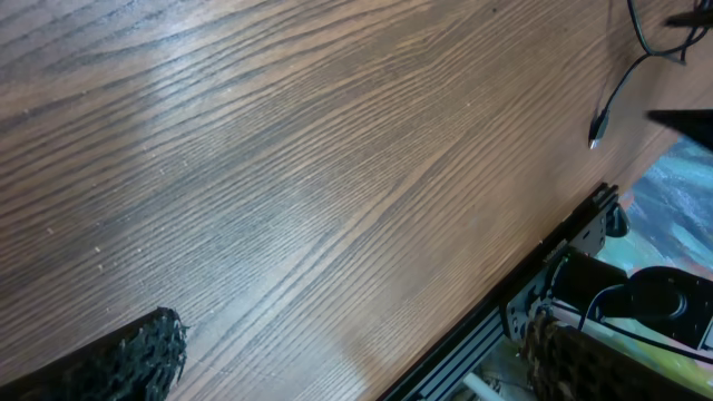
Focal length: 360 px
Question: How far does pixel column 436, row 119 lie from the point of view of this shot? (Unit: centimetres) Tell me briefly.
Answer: The range from the camera to pixel column 436, row 119 is 29.8 cm.

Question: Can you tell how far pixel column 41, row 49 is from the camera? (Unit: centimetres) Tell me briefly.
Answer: The estimated depth of pixel column 41, row 49 from the camera is 16.0 cm.

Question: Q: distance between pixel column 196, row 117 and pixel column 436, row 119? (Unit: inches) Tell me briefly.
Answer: Pixel column 196, row 117 and pixel column 436, row 119 sit about 7.2 in from each other.

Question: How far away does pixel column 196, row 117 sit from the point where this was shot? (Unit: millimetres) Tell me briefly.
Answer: Relative to the camera, pixel column 196, row 117 sits at a depth of 202 mm.

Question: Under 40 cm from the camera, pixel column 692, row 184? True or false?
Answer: false

